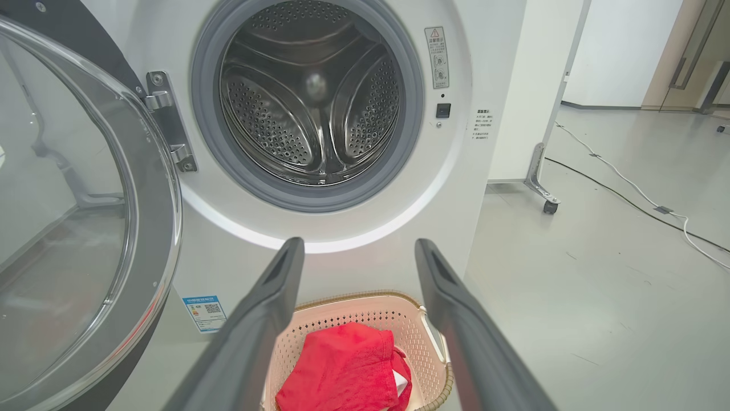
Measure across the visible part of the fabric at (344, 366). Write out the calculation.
True size ≈ 18.2 cm
Edge pixels: (294, 366), (407, 366)
Size in the image = 407 - 294 = 113 px
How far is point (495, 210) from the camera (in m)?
1.044
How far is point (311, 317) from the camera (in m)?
0.488
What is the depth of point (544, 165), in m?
1.412
